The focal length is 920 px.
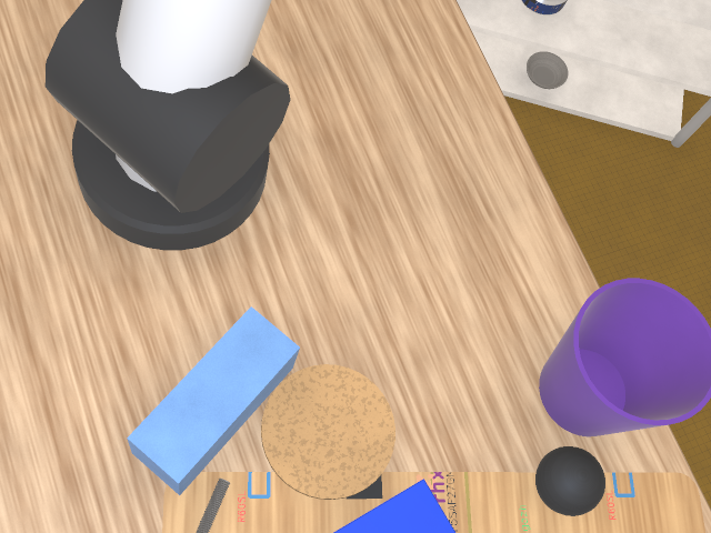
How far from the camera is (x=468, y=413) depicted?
24.07 inches

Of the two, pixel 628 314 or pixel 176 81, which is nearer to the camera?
pixel 176 81

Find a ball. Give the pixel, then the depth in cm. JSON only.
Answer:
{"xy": [570, 481], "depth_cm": 56.2}

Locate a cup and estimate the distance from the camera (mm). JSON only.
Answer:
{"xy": [630, 361], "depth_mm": 621}

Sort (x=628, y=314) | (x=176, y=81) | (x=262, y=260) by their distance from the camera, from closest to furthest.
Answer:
(x=176, y=81)
(x=628, y=314)
(x=262, y=260)

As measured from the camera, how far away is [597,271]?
1.628 metres

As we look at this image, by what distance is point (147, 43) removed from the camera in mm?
487

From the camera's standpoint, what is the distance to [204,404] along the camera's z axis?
1.765 feet

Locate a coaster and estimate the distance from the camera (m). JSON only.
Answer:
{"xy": [328, 432], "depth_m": 0.587}

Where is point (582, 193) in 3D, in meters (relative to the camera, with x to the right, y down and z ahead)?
(0.412, -0.132, 1.684)

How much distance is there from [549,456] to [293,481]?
160mm

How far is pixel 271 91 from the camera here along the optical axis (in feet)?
1.748

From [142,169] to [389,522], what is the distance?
252 millimetres

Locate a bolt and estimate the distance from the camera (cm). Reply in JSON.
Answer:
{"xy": [213, 506], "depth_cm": 55.4}

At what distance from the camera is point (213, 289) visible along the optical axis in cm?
61.5

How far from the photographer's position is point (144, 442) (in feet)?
1.721

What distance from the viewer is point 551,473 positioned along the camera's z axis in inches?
22.39

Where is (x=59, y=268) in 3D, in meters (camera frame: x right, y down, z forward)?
(-0.194, 0.001, 0.604)

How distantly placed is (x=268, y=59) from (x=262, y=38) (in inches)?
0.75

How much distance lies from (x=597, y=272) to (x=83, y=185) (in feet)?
3.923
